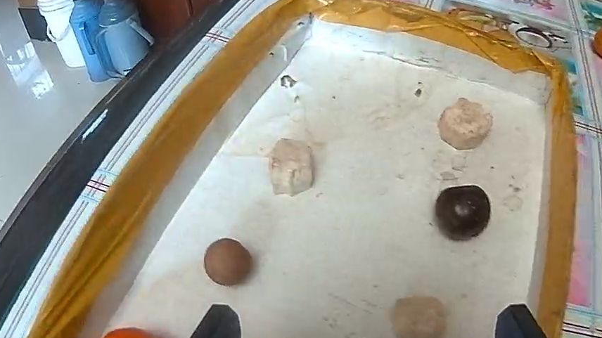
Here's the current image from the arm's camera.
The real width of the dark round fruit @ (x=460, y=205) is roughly 1.0in.
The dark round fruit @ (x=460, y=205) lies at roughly 7.7in from the camera.
